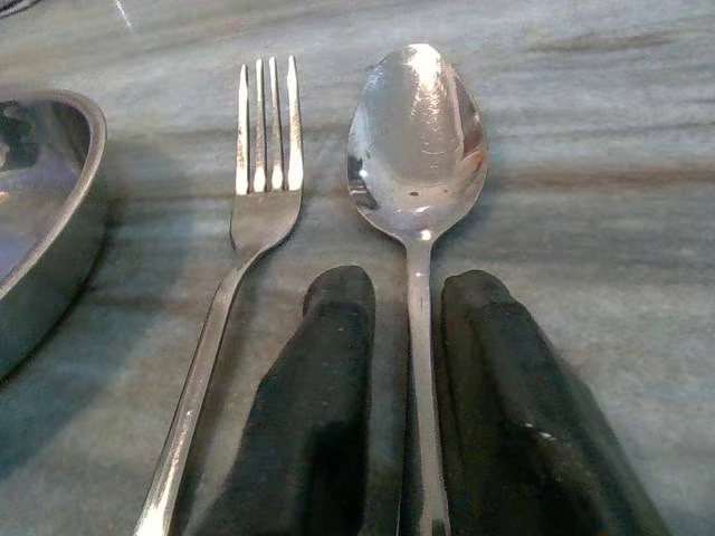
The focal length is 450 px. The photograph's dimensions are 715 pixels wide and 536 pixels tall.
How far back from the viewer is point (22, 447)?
10.1 cm

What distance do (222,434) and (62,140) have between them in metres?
0.124

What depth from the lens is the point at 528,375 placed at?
0.219 ft

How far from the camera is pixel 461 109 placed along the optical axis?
0.436 ft

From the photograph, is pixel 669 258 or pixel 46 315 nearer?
pixel 669 258

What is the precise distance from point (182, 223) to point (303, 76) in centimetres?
8.4

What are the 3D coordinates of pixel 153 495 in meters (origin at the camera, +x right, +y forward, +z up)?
(-0.039, 0.086, -0.044)

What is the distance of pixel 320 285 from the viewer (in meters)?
0.099

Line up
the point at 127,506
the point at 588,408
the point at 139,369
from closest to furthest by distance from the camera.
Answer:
the point at 588,408 < the point at 127,506 < the point at 139,369

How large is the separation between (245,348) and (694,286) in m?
0.096

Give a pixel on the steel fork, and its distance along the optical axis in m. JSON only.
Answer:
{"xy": [251, 225], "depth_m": 0.129}

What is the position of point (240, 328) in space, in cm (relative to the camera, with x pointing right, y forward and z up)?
(-2.8, 10.8, -1.6)

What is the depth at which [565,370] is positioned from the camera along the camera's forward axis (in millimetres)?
73

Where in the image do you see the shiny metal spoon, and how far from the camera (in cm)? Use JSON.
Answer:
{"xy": [417, 140], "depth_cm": 13.2}

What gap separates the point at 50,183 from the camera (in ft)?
0.520

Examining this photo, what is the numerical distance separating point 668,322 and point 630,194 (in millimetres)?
36

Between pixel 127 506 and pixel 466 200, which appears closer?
pixel 127 506

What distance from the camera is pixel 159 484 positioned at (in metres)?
0.087

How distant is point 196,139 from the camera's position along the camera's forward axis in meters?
0.170
